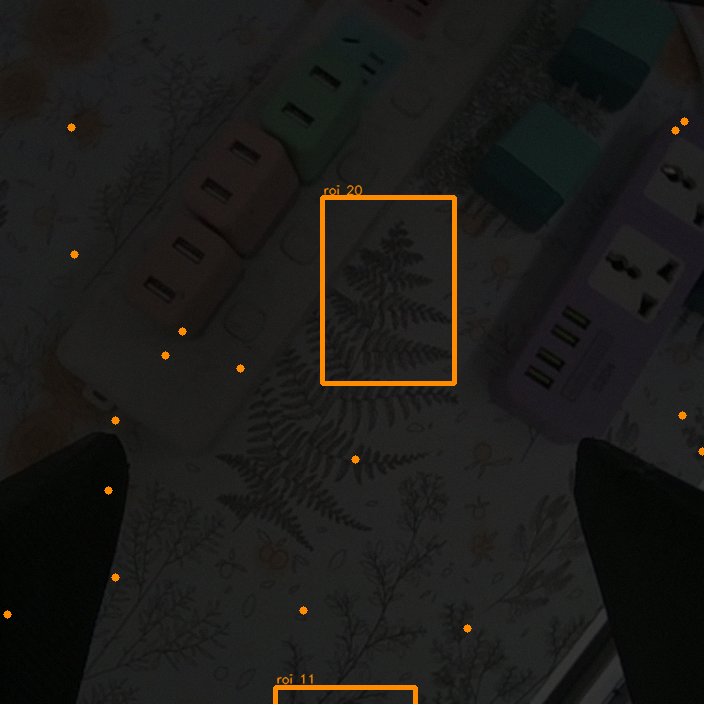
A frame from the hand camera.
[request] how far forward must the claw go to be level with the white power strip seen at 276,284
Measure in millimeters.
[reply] 147 millimeters.
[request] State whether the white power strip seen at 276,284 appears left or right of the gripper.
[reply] Left.
